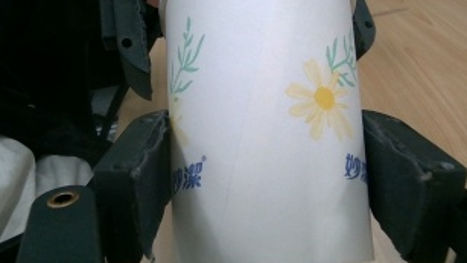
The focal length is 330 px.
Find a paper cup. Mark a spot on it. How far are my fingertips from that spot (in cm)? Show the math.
Where the fingertips would meet: pixel (262, 136), depth ≈ 11.2 cm
Paper cup: pixel (271, 209), depth ≈ 7.1 cm
Ahead = object depth - fingertip depth = 7.1 - 11.2 = -4.1 cm
Right of the fingertips ≈ -0.1 cm
Down from the fingertips ≈ 1.3 cm
Total distance = sqrt(ahead^2 + right^2 + down^2) = sqrt((-4.1)^2 + (-0.1)^2 + 1.3^2) = 4.3 cm
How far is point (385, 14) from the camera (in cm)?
45.2
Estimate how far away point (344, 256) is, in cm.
7.2
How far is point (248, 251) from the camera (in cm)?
6.9
